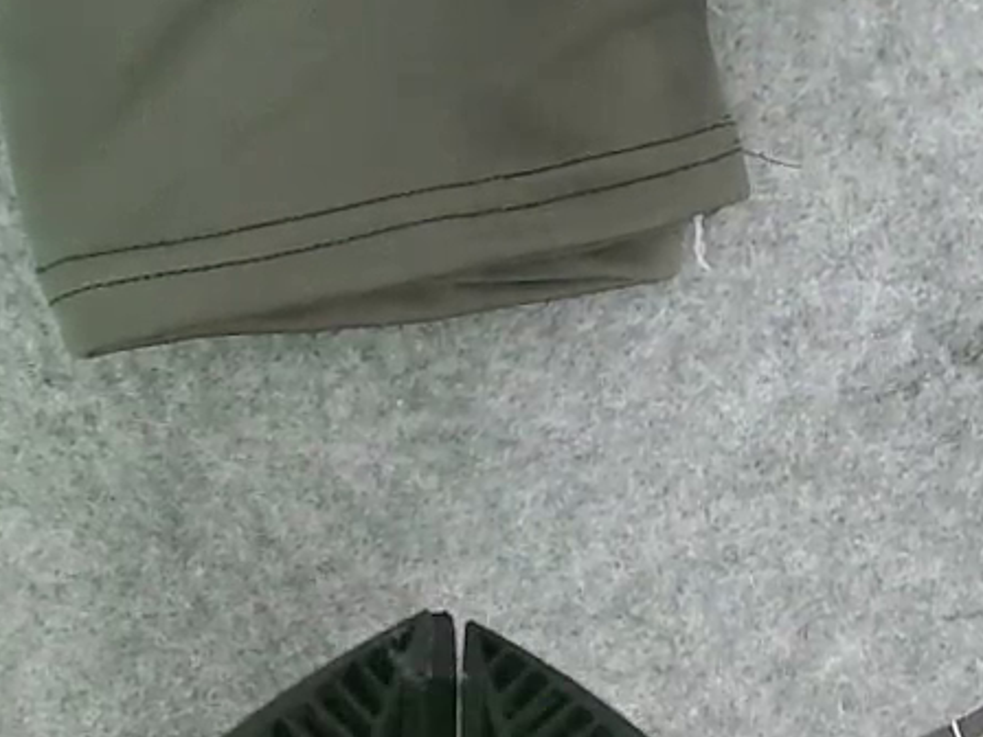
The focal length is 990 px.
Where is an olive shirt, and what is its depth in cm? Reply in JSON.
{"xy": [352, 110], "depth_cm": 21.5}
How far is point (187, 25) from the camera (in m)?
0.209
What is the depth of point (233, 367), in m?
0.244
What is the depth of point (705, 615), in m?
0.277
